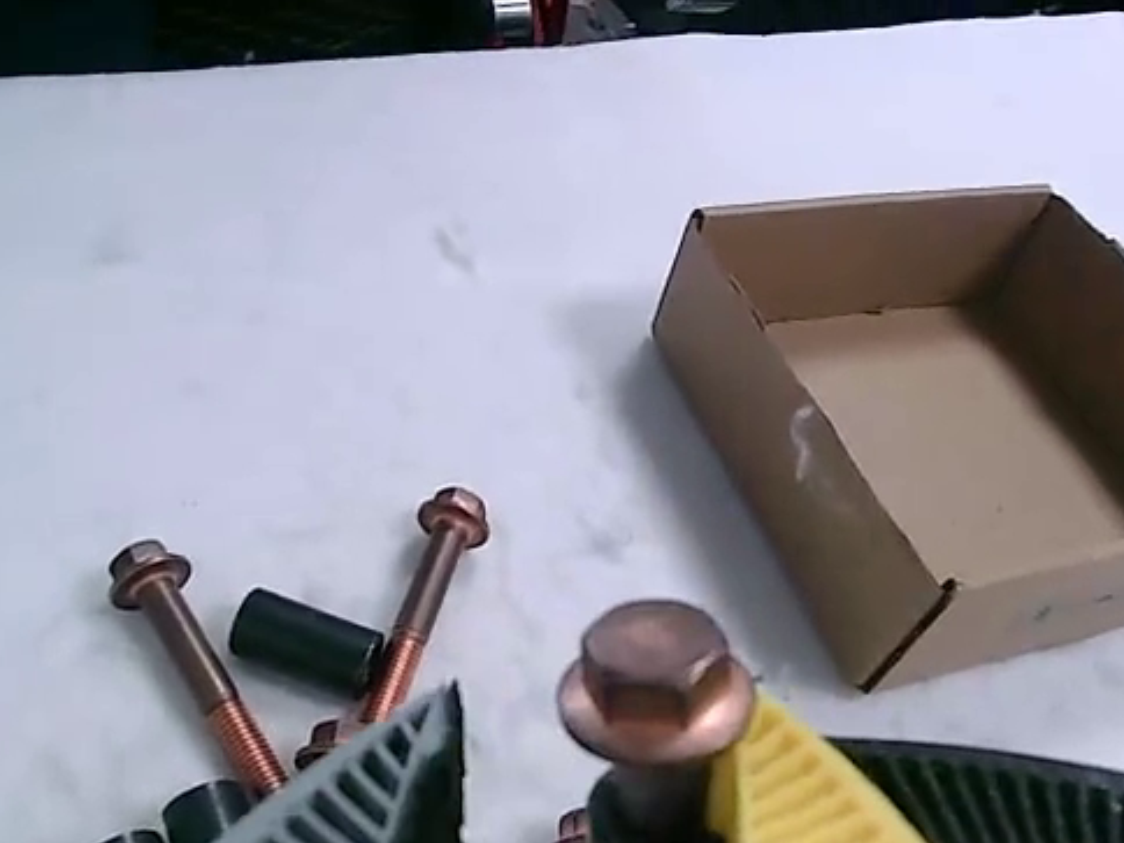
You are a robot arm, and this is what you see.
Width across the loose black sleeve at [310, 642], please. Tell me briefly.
The breadth of the loose black sleeve at [310, 642] is about 17 millimetres.
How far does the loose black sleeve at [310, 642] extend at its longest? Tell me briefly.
Measured along its longest side, the loose black sleeve at [310, 642] is about 36 millimetres.
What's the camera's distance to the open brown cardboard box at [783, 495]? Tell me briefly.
The distance from the camera to the open brown cardboard box at [783, 495] is 302 millimetres.
